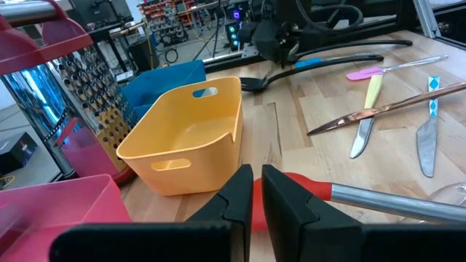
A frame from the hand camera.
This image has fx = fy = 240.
Assuming grippers parked at each side edge of the image and the closer one picks things up, will the left gripper pick up the metal shaft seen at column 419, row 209?
Answer:
no
Which way should the camera pan to bring the metal shaft to the centre of the view, right or left?
Answer:
right
